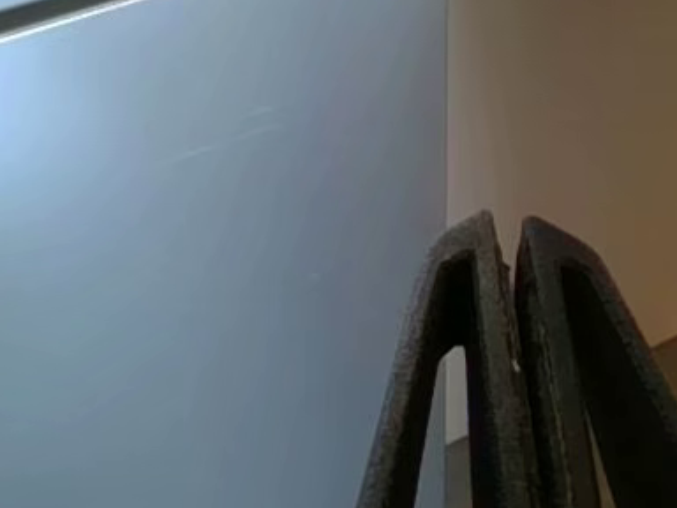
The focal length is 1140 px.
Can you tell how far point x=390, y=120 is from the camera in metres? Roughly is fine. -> From the viewpoint of this photo, point x=390, y=120 is 0.84 m away.
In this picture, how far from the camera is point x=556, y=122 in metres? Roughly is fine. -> Point x=556, y=122 sits 1.05 m from the camera.
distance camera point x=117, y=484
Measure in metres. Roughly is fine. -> The depth of point x=117, y=484 is 0.94 m.
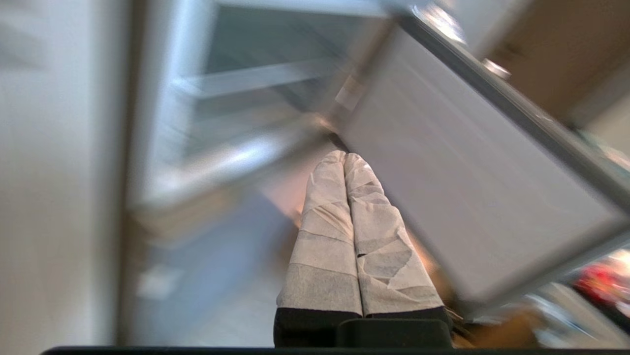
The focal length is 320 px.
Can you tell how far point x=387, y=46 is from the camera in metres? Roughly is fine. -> From the viewpoint of this photo, point x=387, y=46 is 0.73 m away.
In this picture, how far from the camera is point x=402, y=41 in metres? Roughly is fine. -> Point x=402, y=41 sits 0.71 m from the camera.
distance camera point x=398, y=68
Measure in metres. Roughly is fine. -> The depth of point x=398, y=68 is 0.73 m.
